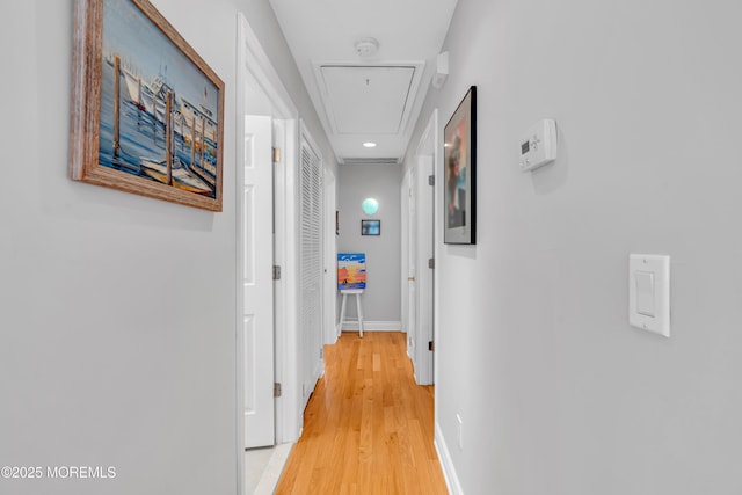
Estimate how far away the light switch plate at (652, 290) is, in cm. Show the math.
Endpoints: (650, 254), (650, 332)
Actual span ≈ 11.8 cm
Span in pixels = 332 - 254 = 78 px
Focal length ≈ 390 px
Depth = focal length · actual span / span in pixels = 390 · 11.8 / 78 = 59.0 cm
